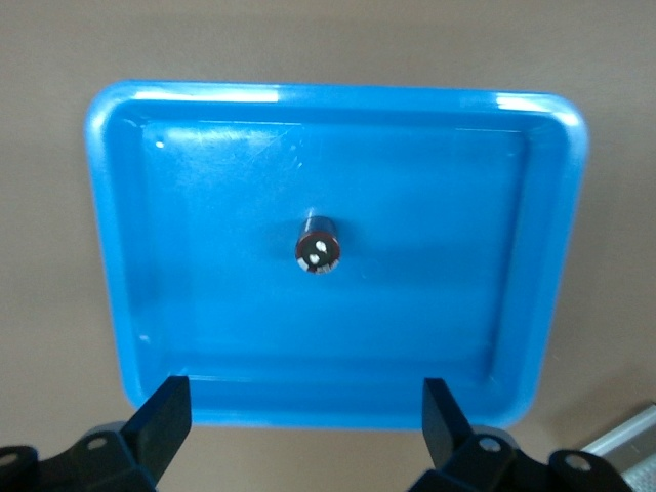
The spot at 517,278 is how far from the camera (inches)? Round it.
12 inches

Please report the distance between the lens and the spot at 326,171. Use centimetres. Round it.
30 centimetres

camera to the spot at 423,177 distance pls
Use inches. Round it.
12 inches

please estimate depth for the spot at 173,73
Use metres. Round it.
0.28 metres

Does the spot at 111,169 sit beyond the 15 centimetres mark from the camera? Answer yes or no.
Yes

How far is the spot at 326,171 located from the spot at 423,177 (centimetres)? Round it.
7 centimetres

